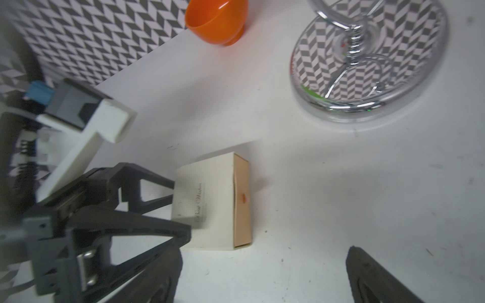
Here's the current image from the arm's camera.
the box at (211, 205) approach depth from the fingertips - 7.2cm
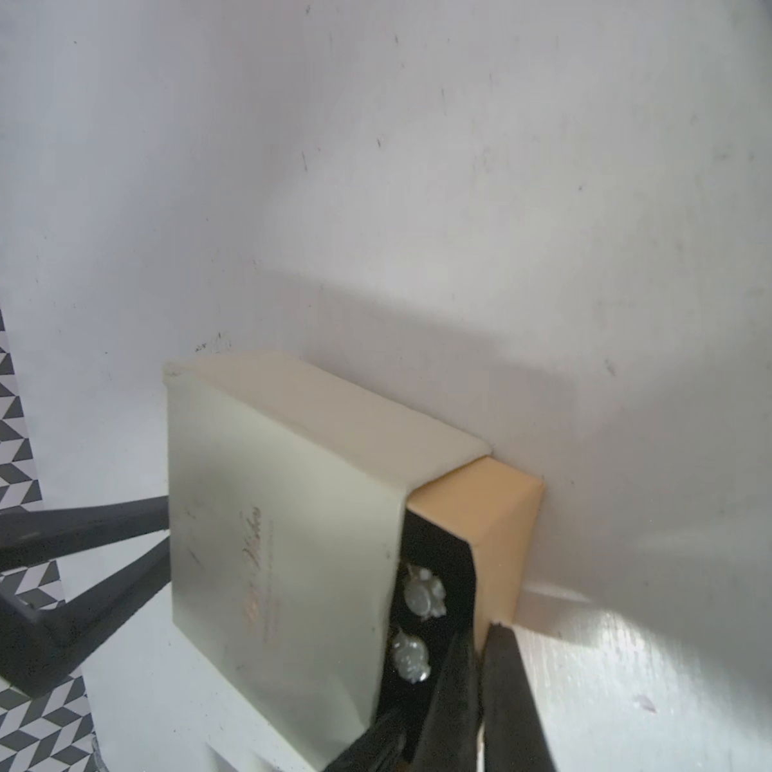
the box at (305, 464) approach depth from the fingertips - 2.1cm
